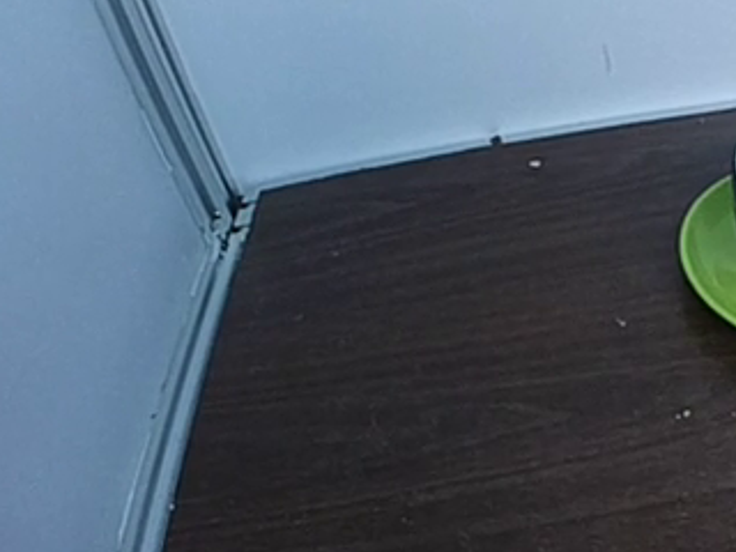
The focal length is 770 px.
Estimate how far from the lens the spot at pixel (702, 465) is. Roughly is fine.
30 cm
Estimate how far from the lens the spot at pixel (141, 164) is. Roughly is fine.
51 cm
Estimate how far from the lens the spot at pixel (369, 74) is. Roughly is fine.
54 cm
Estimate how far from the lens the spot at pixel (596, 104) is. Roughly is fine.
53 cm
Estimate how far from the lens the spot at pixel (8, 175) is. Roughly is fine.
38 cm
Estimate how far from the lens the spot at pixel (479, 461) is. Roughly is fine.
34 cm
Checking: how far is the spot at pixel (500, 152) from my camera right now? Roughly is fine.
52 cm
